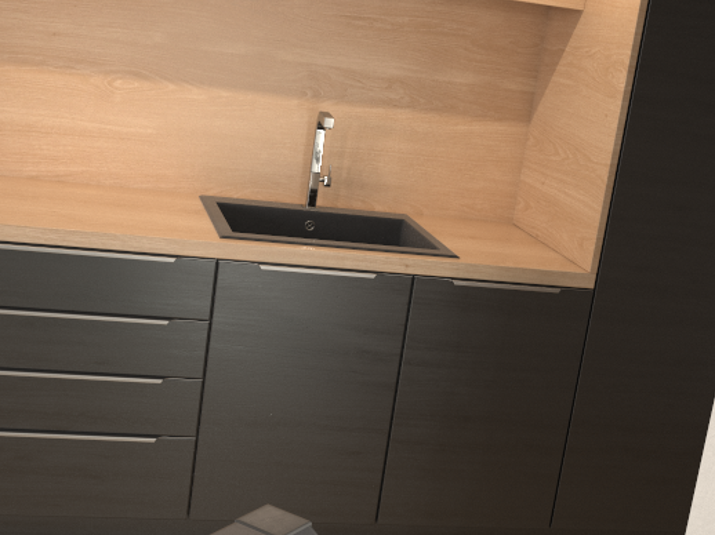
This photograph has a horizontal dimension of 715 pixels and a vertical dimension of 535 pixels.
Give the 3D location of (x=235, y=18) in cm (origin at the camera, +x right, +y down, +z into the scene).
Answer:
(-34, -70, 342)

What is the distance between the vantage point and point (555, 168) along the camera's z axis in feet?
11.4

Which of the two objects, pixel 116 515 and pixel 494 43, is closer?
pixel 116 515

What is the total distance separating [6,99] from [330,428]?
1.26 meters

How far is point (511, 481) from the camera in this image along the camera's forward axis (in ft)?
10.9

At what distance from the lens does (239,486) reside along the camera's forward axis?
124 inches

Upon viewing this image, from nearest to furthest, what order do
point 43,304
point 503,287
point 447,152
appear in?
point 43,304 < point 503,287 < point 447,152

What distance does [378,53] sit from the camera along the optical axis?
11.6 feet

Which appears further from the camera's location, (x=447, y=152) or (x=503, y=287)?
(x=447, y=152)

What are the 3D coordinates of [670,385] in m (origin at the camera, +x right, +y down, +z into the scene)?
(0.86, 0.32, 3.35)

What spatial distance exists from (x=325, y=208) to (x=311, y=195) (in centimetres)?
7

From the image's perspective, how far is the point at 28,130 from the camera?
3.37 meters

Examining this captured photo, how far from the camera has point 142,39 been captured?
133 inches

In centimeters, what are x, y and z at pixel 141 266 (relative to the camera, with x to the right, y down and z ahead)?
(-52, 0, 294)

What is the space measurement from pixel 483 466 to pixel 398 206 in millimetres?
844

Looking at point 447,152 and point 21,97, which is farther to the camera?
point 447,152

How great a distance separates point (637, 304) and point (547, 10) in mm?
948

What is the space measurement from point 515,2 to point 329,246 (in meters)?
1.04

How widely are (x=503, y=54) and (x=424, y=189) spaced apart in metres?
0.46

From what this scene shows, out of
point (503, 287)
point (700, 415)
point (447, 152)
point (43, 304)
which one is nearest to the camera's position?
point (43, 304)

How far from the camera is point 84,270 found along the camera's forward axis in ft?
9.54

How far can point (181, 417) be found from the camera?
3.06m

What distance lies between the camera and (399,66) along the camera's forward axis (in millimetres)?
3561
